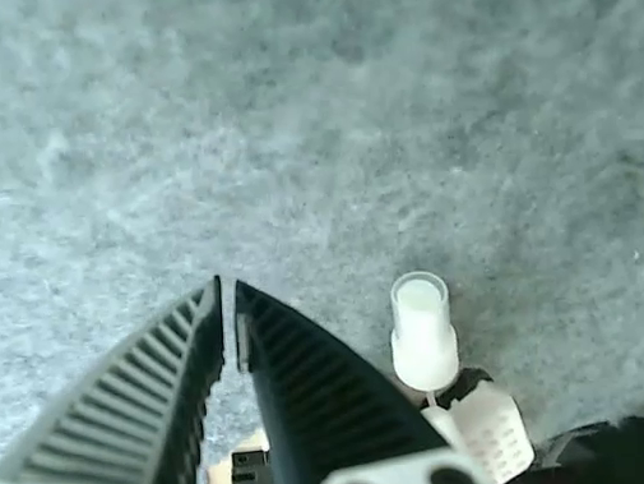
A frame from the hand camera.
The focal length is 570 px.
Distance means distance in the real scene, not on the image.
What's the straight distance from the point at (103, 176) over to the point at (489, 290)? About 0.130 meters
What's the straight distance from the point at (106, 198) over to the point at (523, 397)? About 0.183 meters
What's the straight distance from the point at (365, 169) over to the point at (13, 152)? About 0.094 meters
